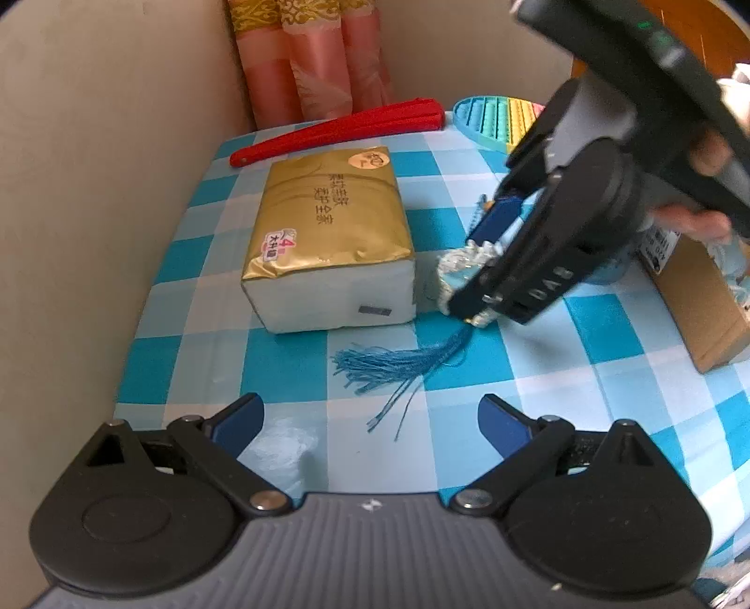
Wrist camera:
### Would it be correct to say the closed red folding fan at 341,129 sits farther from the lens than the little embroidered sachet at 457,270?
Yes.

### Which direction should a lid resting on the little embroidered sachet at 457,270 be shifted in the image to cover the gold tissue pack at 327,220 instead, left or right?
Left.

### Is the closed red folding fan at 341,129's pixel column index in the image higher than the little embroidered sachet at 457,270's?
No.

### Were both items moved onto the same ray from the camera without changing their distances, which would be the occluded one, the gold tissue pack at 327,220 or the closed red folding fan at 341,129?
The closed red folding fan.

